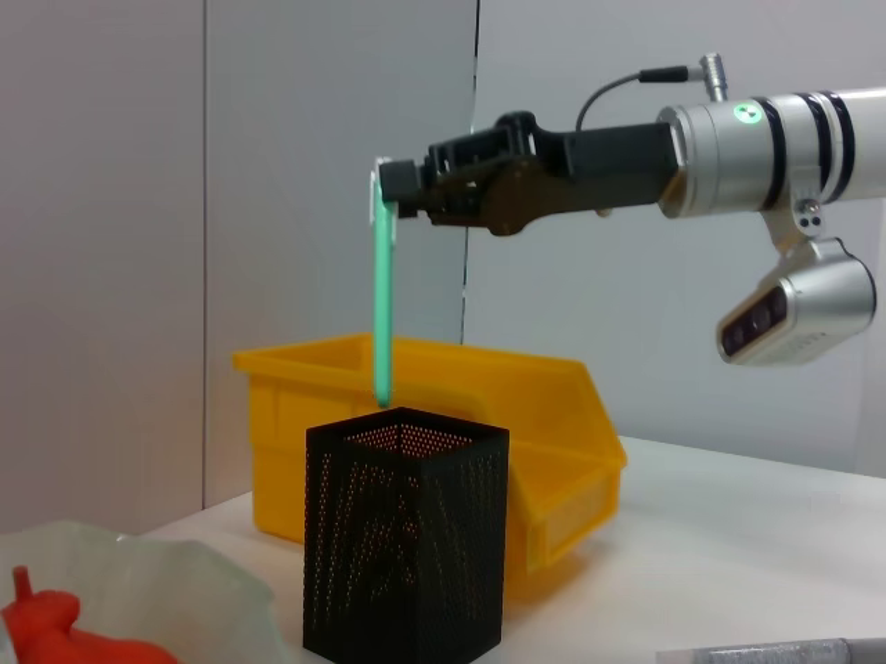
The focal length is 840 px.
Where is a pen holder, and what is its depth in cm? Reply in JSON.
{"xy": [407, 484], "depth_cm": 36.2}
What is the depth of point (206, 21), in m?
0.553
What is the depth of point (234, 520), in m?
0.576
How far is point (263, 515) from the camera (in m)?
0.548
